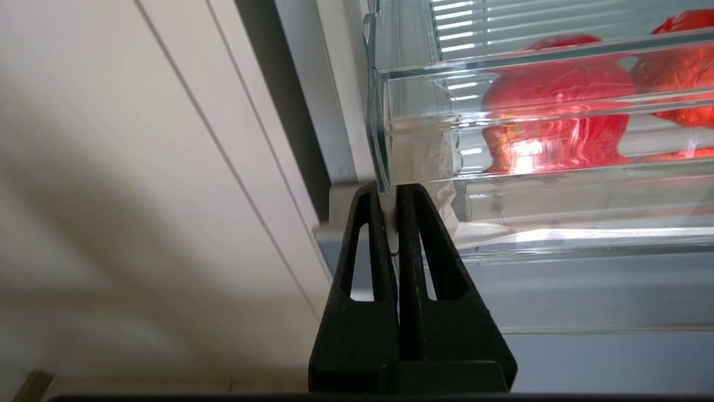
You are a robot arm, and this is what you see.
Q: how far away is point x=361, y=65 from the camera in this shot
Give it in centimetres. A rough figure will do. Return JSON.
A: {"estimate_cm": 27}
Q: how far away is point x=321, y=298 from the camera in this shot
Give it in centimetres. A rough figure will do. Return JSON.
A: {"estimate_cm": 59}
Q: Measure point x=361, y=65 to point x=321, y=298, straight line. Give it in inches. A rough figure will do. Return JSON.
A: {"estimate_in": 16}
